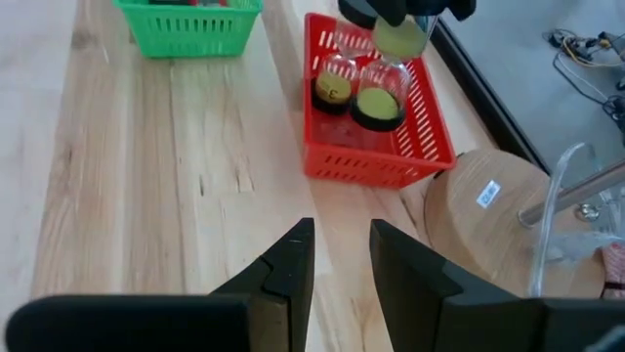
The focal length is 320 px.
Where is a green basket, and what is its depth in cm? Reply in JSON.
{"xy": [177, 30], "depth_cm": 25.9}
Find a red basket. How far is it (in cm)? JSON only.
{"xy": [353, 154], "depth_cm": 21.9}
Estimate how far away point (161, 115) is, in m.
0.253
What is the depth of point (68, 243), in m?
0.188
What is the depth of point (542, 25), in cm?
197.0
